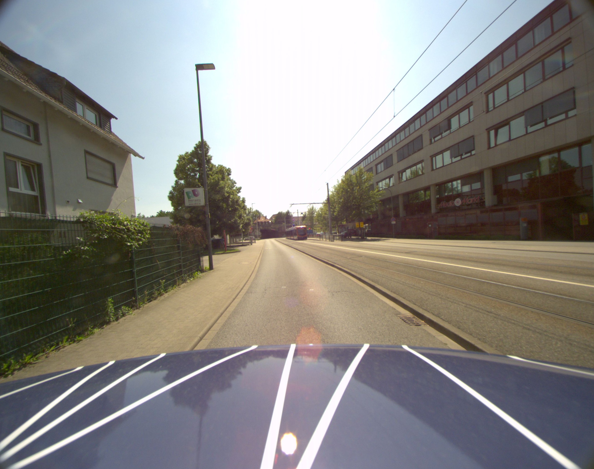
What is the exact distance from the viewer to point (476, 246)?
15.0 m

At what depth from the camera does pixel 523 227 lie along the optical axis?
18.1m

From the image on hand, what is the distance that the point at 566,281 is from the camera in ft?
17.4

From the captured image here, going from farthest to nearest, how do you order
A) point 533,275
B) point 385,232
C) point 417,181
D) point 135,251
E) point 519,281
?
point 385,232 → point 417,181 → point 533,275 → point 519,281 → point 135,251

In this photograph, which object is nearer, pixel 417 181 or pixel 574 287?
pixel 574 287

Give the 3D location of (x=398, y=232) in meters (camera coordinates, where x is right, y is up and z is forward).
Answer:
(16.60, 0.36, 36.02)

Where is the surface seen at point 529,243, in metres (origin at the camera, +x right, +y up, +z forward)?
(16.65, -0.65, 15.84)

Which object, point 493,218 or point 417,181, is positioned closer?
point 493,218

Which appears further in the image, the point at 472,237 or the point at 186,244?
the point at 472,237

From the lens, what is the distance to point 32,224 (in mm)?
7479

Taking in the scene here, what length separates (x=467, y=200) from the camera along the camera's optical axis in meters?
24.8

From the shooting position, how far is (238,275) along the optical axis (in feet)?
29.4

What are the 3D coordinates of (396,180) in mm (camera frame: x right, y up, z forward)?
(16966, 9283, 37421)

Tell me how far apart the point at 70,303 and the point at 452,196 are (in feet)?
112

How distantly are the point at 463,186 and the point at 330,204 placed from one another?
23.4 metres

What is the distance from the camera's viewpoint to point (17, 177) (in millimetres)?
7921

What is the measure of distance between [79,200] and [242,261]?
27.8 feet

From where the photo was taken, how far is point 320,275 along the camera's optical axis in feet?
28.1

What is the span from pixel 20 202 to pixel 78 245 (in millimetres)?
9197

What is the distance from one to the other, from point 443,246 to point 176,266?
18.0 metres

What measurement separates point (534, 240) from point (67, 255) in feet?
88.4

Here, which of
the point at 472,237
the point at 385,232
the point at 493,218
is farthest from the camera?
the point at 385,232

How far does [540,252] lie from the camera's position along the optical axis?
11.1 m
